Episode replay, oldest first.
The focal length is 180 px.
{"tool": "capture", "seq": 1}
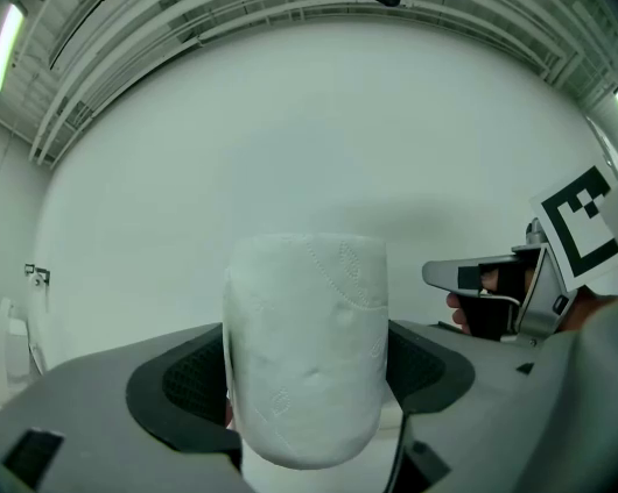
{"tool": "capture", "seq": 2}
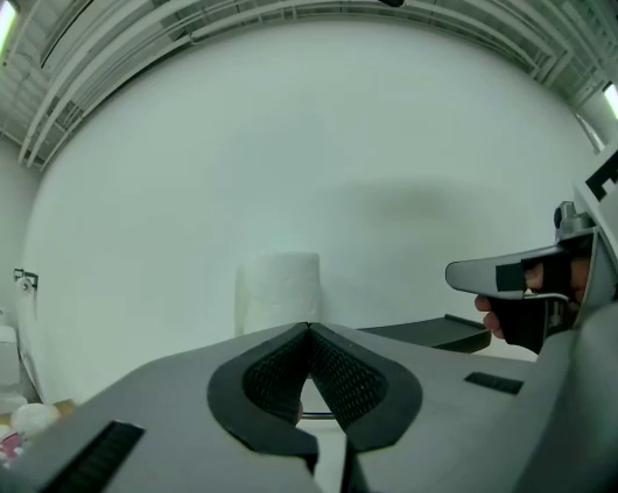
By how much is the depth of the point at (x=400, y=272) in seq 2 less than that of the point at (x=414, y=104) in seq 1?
11.8 cm
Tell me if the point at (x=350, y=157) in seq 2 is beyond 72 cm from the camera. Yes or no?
no
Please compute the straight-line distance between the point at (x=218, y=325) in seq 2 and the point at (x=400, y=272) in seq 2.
31.2 cm
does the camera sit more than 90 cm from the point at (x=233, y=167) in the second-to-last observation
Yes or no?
no
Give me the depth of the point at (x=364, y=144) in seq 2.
33.0 cm
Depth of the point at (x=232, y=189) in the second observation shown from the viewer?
32.8 cm
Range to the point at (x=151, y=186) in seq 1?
42.5 cm
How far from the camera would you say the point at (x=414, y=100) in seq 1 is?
38.7 cm
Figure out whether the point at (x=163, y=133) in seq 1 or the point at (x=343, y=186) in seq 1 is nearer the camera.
the point at (x=343, y=186) in seq 1
